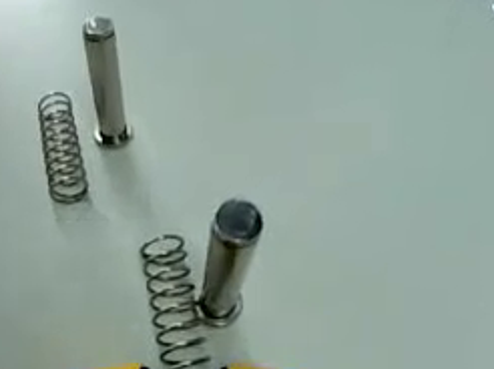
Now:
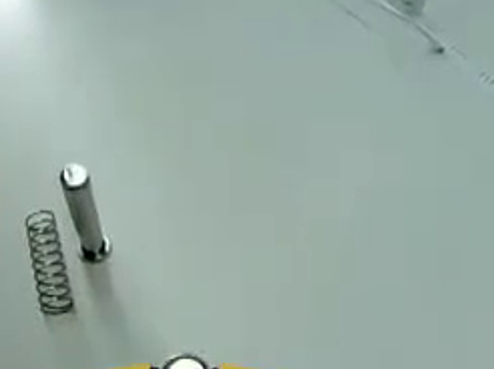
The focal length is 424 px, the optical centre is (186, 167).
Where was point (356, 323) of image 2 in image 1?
[405, 223]
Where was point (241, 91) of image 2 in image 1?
[268, 3]
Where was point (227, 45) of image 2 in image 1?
out of view
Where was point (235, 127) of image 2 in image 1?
[264, 32]
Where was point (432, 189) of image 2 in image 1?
[469, 102]
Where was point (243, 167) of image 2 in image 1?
[274, 66]
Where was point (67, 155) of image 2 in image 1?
hidden
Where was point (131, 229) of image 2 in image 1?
[155, 120]
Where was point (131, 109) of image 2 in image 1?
[154, 15]
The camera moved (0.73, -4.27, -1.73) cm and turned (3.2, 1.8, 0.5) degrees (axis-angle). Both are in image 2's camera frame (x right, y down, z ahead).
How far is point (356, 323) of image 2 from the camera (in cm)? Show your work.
Same point in image 1: (405, 223)
Lens distortion: too large to triangulate
Depth by eye ≈ 18.1 cm
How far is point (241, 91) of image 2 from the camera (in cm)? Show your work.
Same point in image 1: (268, 3)
Lens distortion: too large to triangulate
Depth by eye ≈ 29.0 cm
